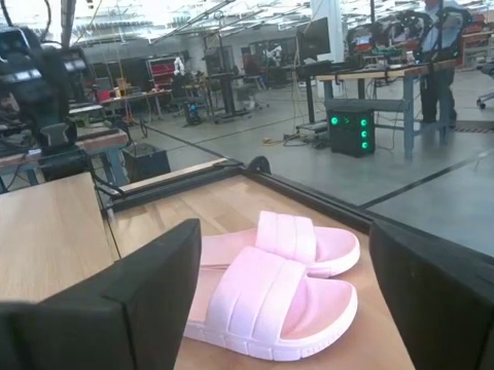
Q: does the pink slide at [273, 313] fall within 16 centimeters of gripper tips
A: no
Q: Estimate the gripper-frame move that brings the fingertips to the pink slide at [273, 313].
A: right 0.3 centimeters / down 15.5 centimeters / forward 13.8 centimeters
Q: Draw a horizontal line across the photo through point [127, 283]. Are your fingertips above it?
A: yes
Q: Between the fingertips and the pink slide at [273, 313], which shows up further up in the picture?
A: the fingertips
